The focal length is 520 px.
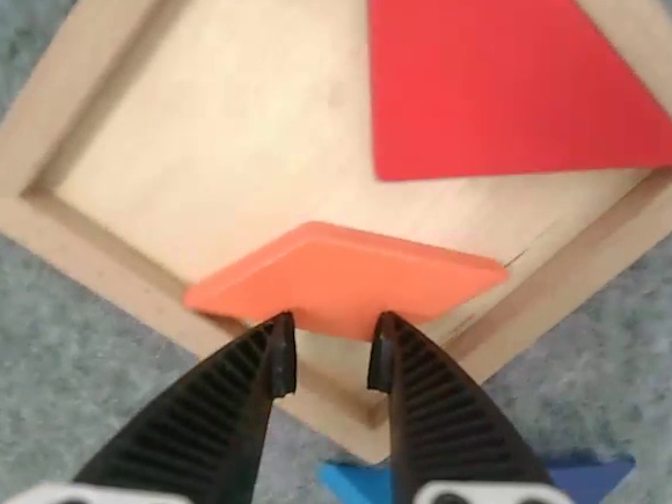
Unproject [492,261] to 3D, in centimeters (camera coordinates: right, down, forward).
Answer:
(3.9, 0.2, 13.2)

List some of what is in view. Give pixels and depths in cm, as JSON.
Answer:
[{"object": "tray", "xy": [59, 97], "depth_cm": 10.9}]

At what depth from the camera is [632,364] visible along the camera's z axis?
14.3 centimetres

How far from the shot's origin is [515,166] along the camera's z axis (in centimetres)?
11.7

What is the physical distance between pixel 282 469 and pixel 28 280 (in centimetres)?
8.9

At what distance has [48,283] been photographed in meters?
0.13

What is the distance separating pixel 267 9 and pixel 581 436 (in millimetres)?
139

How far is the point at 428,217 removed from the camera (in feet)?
0.42

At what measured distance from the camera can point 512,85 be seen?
0.11m

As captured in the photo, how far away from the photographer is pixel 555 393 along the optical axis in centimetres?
14.6

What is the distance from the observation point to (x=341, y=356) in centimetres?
14.5

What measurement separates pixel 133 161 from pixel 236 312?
45 millimetres

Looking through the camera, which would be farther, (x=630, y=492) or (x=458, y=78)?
(x=630, y=492)

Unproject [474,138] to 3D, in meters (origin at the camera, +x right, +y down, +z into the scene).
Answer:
(0.030, -0.024, 0.114)

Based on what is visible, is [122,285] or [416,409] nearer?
[416,409]

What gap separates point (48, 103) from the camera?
10.9 centimetres

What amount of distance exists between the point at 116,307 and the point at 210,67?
67 millimetres

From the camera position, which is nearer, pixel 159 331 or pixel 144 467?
pixel 144 467
